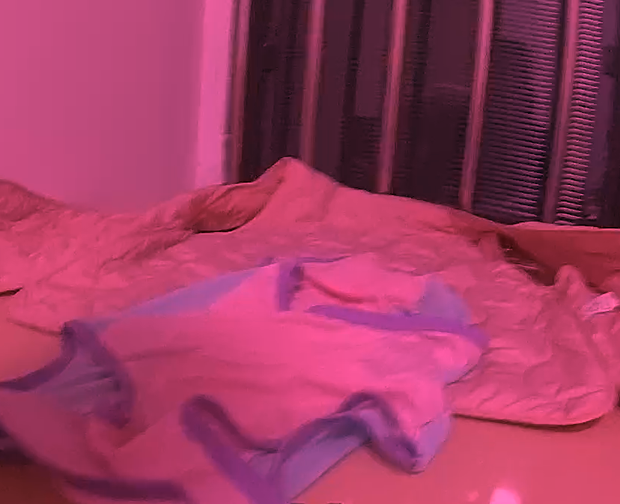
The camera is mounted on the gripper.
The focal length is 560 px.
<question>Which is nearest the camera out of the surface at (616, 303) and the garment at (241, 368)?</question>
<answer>the garment at (241, 368)</answer>
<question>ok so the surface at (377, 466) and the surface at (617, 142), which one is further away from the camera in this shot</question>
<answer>the surface at (617, 142)</answer>
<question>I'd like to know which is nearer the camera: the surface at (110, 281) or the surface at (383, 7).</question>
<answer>the surface at (110, 281)</answer>
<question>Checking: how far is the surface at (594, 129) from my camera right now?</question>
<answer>~84.0 cm</answer>
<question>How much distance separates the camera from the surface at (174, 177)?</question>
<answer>~104.9 cm</answer>
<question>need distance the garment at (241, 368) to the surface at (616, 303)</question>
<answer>~35.6 cm</answer>
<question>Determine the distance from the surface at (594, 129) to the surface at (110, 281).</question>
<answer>~77.6 cm</answer>
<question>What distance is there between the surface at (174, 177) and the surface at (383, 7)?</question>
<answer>~49.3 cm</answer>
